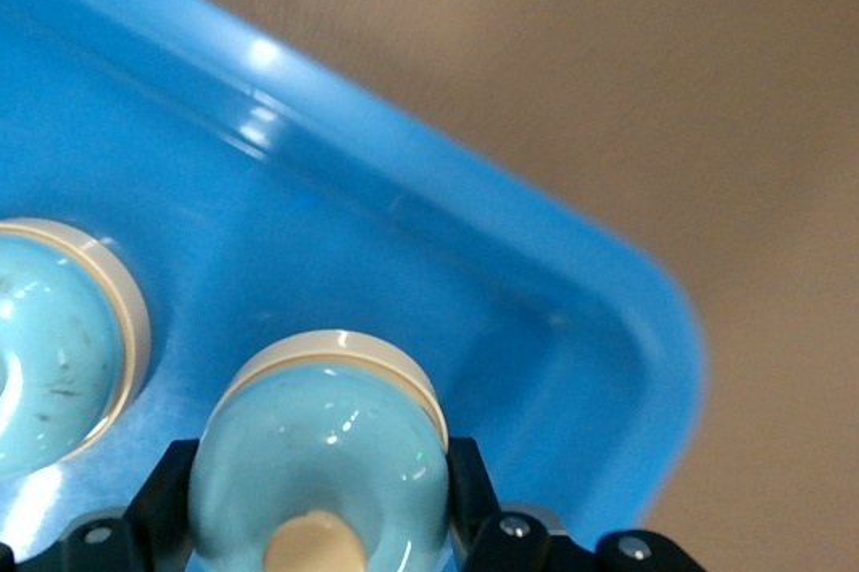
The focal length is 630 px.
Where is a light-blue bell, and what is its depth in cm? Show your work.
Position in the image: (326, 445)
Edges: (192, 475), (448, 475)
Apparent span = 448 - 192 = 256 px
Real span ~ 5.3 cm
Distance = focal length * real span / apparent span = 630 * 5.3 / 256 = 13.0 cm
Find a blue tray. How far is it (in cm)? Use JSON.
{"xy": [326, 153], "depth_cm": 15.0}
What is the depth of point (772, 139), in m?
0.178
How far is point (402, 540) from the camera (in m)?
0.121
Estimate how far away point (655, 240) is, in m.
0.180
